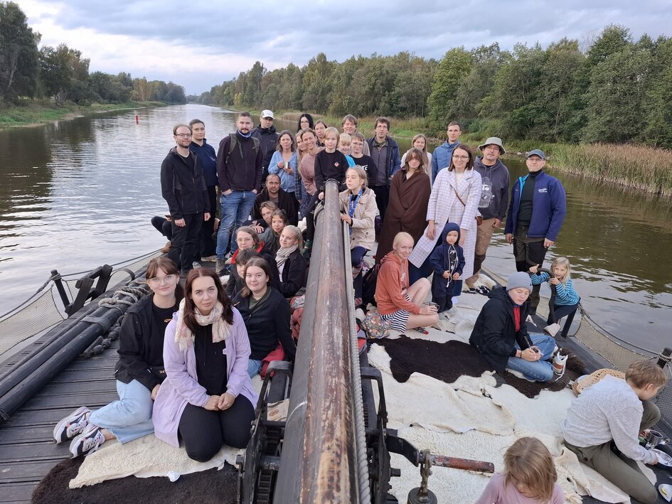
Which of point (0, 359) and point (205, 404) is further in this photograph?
point (0, 359)

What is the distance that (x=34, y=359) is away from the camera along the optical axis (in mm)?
3623

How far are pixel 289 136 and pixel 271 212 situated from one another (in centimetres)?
152

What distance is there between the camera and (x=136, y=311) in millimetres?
2977

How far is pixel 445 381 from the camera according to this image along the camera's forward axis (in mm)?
3920

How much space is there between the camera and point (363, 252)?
4.90m

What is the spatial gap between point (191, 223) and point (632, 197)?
2014 cm

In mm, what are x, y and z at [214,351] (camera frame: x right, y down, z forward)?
(-802, 657, 2822)

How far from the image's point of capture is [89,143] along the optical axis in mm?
31500

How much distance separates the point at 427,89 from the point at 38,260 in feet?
170

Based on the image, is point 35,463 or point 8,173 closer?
point 35,463

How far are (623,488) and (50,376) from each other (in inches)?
173

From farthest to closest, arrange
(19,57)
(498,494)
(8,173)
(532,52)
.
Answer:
(19,57)
(532,52)
(8,173)
(498,494)

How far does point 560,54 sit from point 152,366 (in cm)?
4249

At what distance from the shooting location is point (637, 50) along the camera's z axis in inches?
1181

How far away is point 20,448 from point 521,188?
225 inches

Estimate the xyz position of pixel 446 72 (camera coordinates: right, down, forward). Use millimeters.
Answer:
(13148, -21324, 50719)

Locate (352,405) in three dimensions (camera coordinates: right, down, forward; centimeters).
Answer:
(5, 43, 121)

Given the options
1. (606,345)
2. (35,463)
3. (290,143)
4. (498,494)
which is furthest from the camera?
(290,143)

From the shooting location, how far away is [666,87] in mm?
25859

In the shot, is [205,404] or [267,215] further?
[267,215]

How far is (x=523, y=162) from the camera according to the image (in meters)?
30.1

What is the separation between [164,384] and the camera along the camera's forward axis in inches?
113
